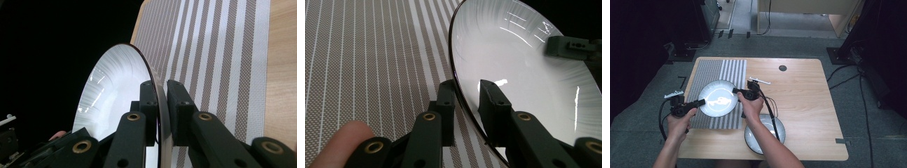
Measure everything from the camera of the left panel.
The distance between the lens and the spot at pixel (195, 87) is 8.8 in.
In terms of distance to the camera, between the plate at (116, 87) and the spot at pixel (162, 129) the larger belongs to the plate at (116, 87).
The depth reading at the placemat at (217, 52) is 8.4 in.
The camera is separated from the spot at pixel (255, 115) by 6.2 in.
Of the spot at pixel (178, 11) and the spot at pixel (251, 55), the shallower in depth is the spot at pixel (251, 55).
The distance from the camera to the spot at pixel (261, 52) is 6.7 in.
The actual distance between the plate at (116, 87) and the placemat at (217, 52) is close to 5.8 in.
